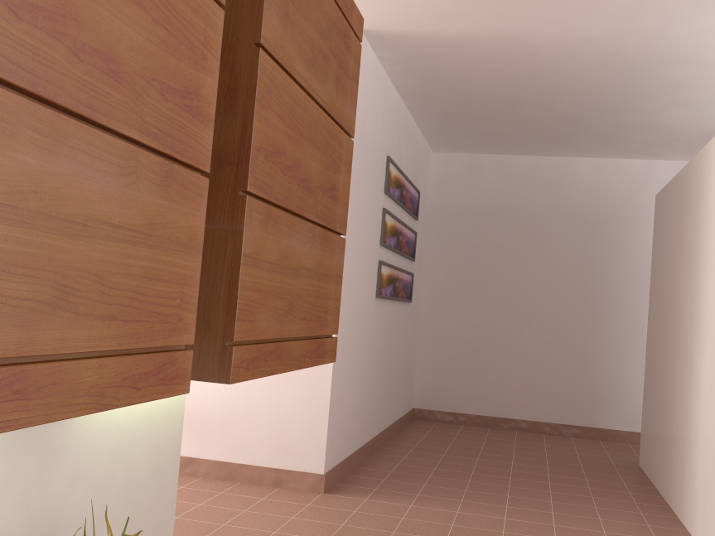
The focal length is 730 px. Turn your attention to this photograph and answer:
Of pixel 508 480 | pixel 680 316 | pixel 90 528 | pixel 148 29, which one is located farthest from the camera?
pixel 508 480

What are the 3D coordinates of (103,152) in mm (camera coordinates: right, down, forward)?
(-380, -173, 1114)

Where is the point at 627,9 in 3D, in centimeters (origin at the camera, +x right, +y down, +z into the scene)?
(128, -122, 345)

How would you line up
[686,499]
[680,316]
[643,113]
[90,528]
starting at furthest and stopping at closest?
[643,113]
[680,316]
[686,499]
[90,528]

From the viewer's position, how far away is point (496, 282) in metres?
6.69

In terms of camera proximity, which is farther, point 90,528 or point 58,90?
point 90,528

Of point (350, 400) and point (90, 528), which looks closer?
point (90, 528)

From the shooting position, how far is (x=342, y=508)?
11.9 feet

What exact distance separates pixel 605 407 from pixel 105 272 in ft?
19.6

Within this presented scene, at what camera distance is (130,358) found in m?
1.23

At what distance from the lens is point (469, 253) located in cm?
677

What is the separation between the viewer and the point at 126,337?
121 centimetres

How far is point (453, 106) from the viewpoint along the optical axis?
5.33 meters

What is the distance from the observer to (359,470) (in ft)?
14.6

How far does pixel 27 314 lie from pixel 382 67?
3882 millimetres

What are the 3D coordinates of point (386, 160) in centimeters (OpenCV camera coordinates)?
(19, -72, 489)

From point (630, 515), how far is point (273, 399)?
2005 millimetres

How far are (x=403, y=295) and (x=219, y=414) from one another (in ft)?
7.26

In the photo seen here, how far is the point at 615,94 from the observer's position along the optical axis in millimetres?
4715

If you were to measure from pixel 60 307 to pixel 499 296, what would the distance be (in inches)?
232

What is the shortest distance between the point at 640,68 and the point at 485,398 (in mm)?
3405

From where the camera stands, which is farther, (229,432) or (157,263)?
(229,432)

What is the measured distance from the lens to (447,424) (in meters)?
6.59
